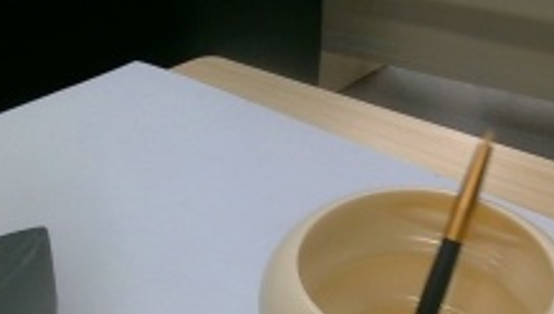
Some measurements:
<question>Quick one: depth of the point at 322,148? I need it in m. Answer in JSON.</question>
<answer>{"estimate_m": 0.436}</answer>
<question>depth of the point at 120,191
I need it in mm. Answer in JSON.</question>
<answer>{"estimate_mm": 403}</answer>
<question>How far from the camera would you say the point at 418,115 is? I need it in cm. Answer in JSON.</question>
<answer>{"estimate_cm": 191.5}</answer>
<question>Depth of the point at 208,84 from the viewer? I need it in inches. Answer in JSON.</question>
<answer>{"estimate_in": 24.5}</answer>
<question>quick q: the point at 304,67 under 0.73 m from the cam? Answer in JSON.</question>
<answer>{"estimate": false}</answer>
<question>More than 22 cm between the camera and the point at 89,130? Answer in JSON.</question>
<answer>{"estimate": true}</answer>
